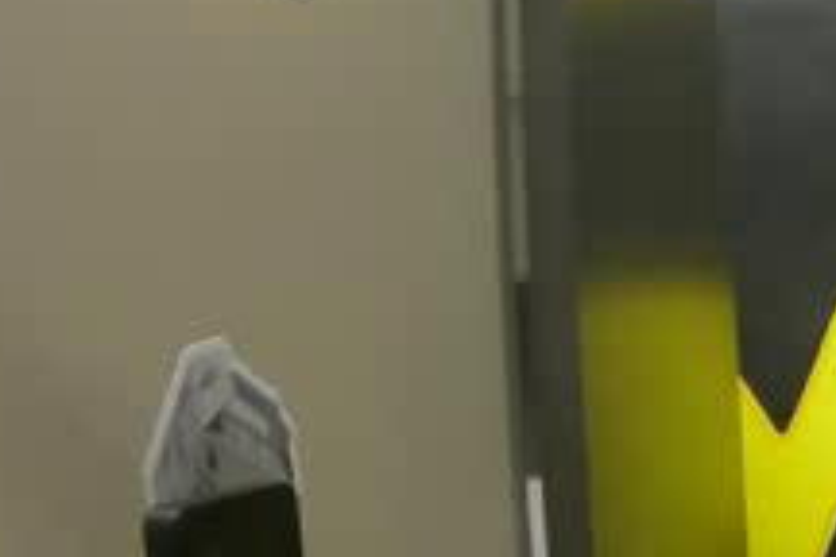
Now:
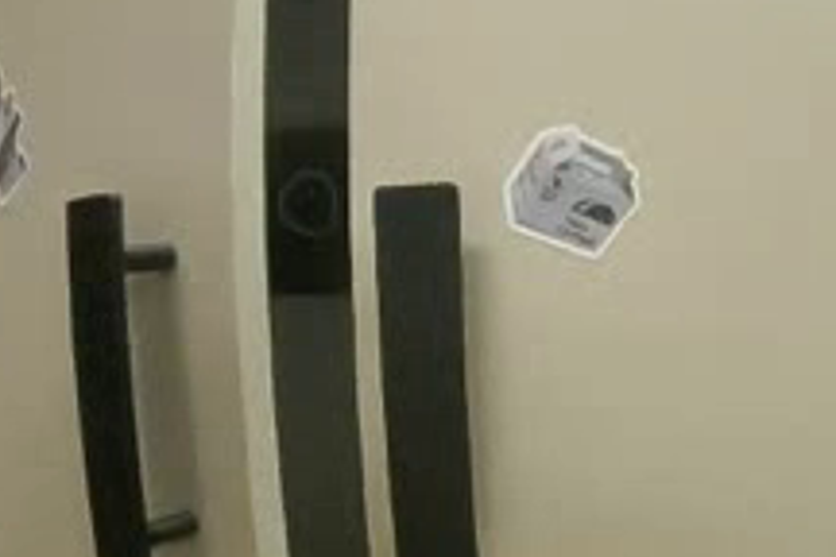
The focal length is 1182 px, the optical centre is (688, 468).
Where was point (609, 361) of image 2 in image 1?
out of view
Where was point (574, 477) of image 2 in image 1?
out of view
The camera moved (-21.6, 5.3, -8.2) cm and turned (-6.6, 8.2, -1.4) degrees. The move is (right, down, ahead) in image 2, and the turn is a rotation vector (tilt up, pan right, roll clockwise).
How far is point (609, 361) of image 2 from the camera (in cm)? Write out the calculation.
In image 1: out of view, so can't triangulate
Depth by eye ≈ 39.1 cm
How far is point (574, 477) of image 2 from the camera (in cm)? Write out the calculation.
In image 1: out of view, so can't triangulate
Depth by eye ≈ 39.9 cm
